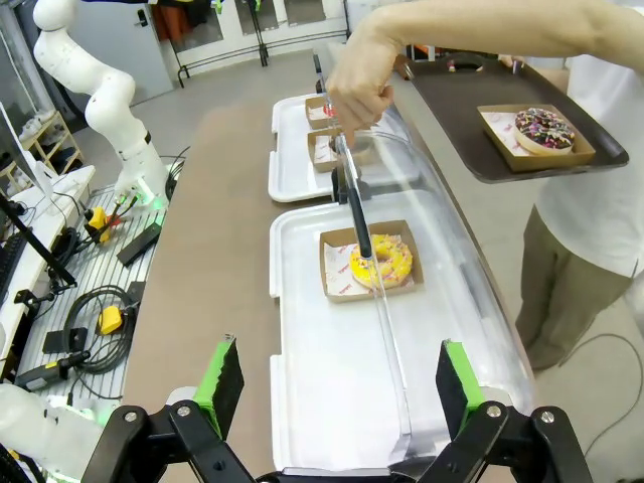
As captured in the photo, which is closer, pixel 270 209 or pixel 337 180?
pixel 337 180

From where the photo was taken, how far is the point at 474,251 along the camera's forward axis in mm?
519

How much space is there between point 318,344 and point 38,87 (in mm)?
4324

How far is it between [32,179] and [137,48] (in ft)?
10.73

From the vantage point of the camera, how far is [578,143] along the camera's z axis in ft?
1.30

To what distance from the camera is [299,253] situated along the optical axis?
0.61 m

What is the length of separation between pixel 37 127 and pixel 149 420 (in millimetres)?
3640

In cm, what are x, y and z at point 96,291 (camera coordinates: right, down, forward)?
(-57.8, 10.4, 80.4)

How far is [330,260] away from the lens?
590mm

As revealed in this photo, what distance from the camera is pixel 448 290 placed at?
1.708ft

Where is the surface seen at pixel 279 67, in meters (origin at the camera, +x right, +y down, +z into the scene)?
(-0.469, -1.954, 3.567)

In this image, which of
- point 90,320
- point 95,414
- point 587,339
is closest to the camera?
point 95,414

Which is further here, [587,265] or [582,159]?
[587,265]

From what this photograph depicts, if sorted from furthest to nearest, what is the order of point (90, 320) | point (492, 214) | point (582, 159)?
point (492, 214), point (90, 320), point (582, 159)

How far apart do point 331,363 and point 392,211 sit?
0.30 m

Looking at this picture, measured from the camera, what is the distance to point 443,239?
575 millimetres

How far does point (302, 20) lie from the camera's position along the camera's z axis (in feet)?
11.94

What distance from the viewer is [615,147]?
0.39 metres

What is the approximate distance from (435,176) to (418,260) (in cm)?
19.8

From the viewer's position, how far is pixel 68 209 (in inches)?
40.31

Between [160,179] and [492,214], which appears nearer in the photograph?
[160,179]

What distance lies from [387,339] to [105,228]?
886 millimetres

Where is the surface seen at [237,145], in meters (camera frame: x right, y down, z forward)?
(-0.220, -0.272, 0.905)
